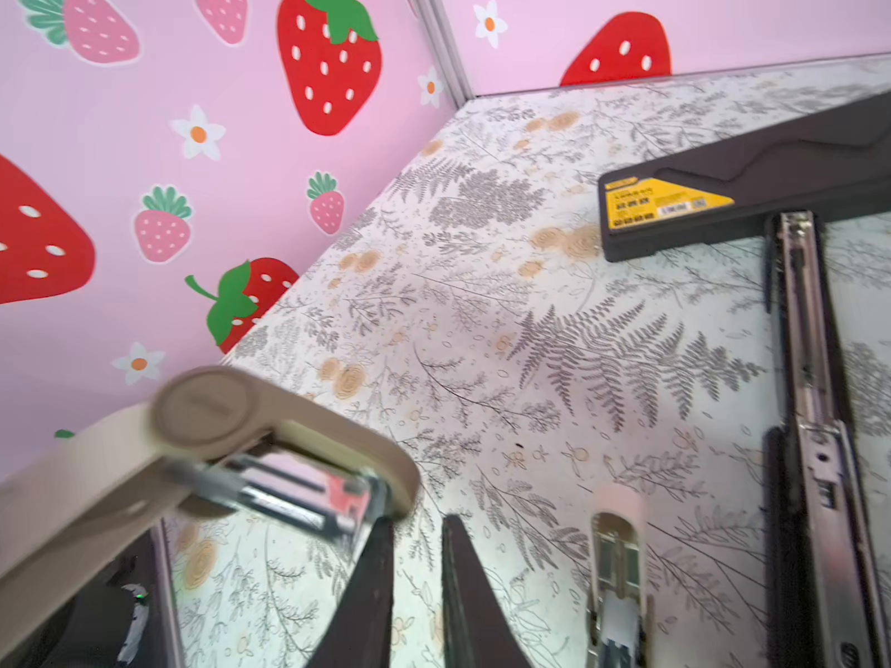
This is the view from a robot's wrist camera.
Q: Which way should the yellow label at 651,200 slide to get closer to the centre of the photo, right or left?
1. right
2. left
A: 2
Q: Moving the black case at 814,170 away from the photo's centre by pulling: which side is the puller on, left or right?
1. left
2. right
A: 2
